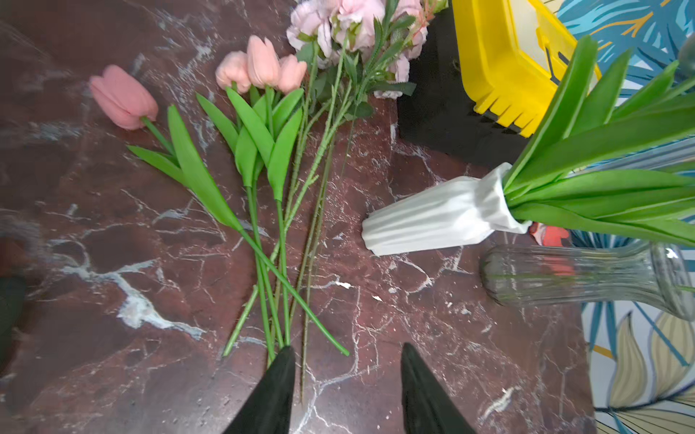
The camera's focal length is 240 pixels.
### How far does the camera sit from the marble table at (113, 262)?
0.204m, roughly.

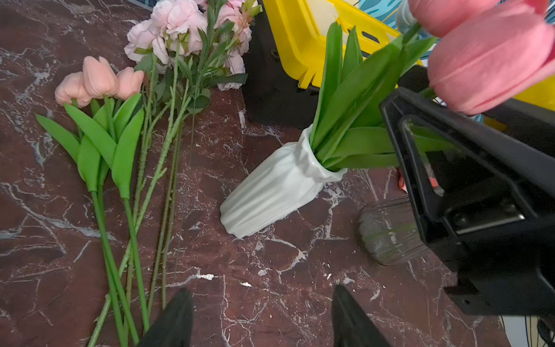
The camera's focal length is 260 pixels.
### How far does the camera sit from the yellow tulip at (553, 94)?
0.150m, roughly.

